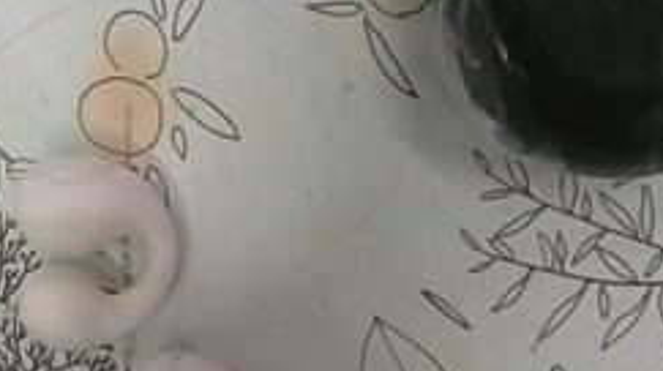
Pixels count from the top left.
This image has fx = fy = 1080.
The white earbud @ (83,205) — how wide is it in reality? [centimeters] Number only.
1.9

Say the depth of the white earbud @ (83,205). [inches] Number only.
5.6

